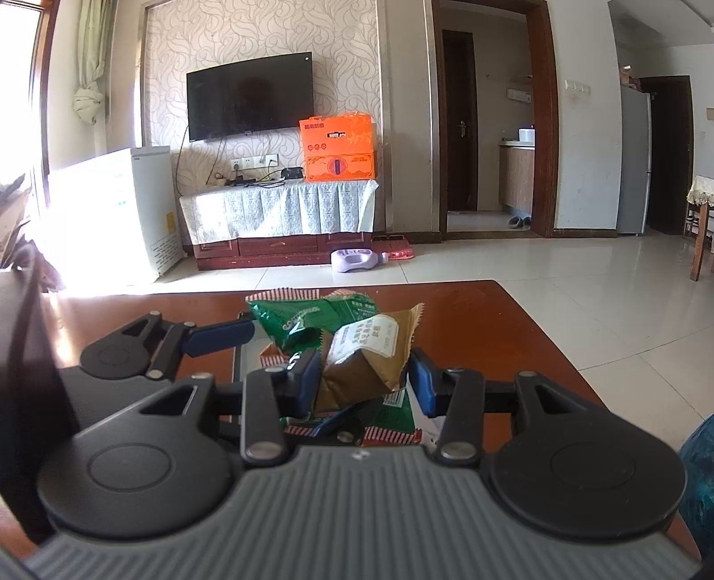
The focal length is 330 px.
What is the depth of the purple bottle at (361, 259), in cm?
193.4
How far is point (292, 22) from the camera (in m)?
1.827
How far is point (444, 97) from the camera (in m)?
2.035
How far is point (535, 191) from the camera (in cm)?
250.2
